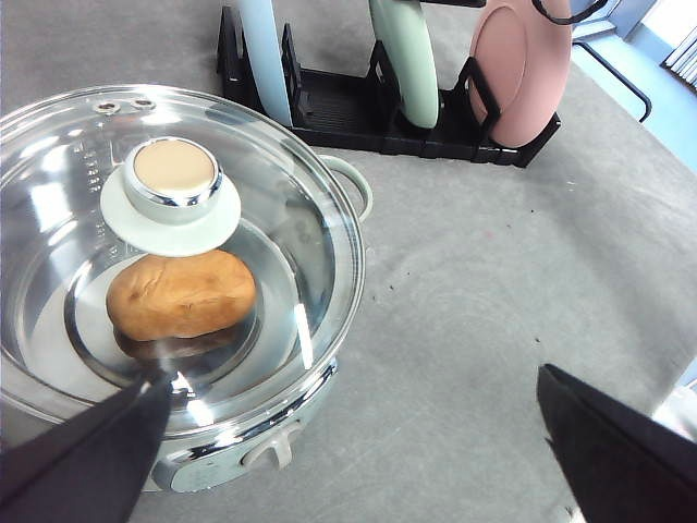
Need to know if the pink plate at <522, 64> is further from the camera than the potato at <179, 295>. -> yes
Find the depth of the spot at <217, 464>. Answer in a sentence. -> It's 27.3 cm away.
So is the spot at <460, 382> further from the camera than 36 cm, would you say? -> yes
